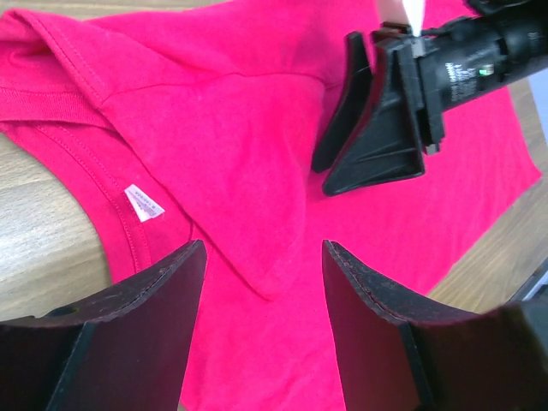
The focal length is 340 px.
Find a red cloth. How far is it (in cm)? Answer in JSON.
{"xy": [202, 107], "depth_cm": 26.2}
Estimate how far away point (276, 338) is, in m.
0.277
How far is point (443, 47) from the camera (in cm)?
23.6
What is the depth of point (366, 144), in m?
0.255
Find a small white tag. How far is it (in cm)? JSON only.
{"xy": [147, 209], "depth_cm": 22.8}
